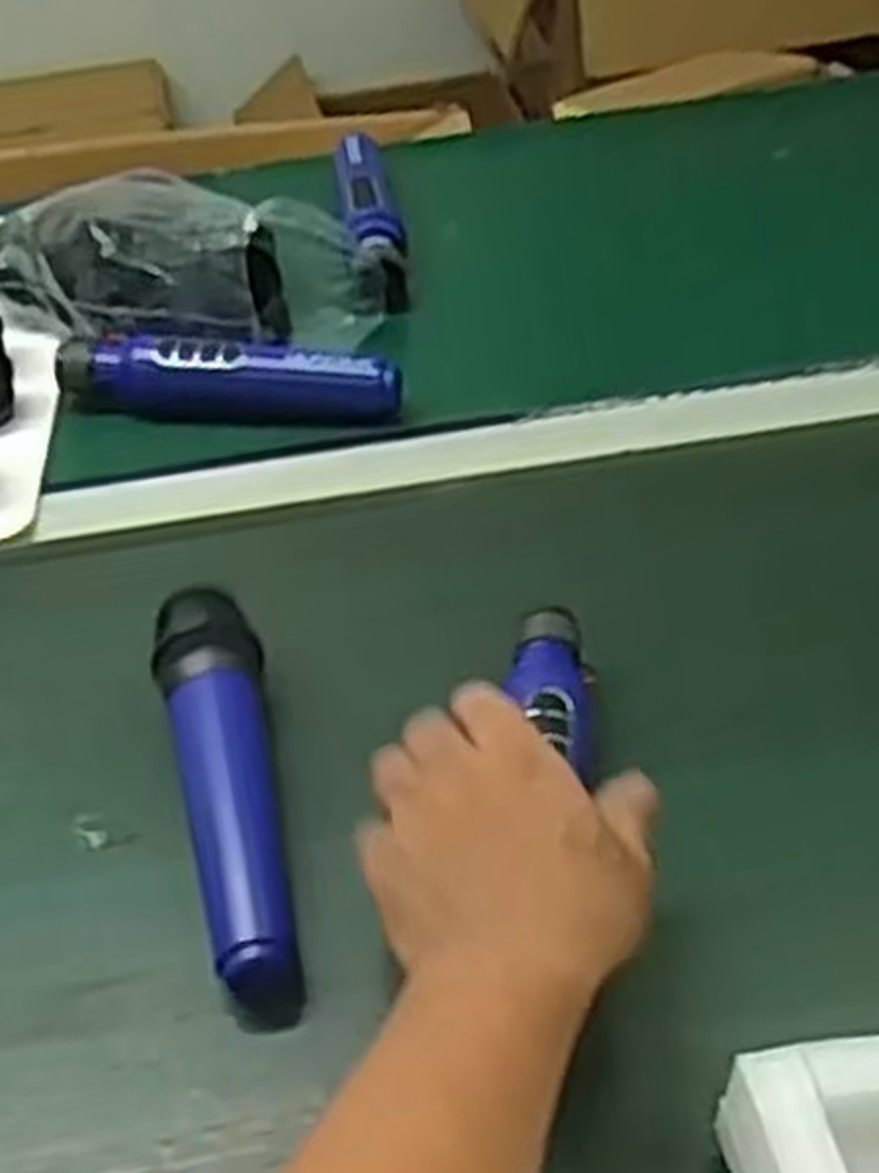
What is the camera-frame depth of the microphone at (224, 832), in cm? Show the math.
Edges: (200, 587), (256, 1027)
Actual span across the line of sight ~ 18.6 cm
Span in the image = sqrt((256 - 200)**2 + (1027 - 587)**2) = 444 px
Focal length ~ 1490 px
Distance = focal length * actual span / span in the image = 1490 * 18.6 / 444 = 62.4 cm
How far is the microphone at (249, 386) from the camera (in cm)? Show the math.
Edges: (57, 373), (402, 391)
Actual span across the line of sight ~ 19.0 cm
Span in the image = sqrt((402 - 57)**2 + (391 - 373)**2) = 345 px
Distance = focal length * actual span / span in the image = 1490 * 19.0 / 345 = 82.1 cm
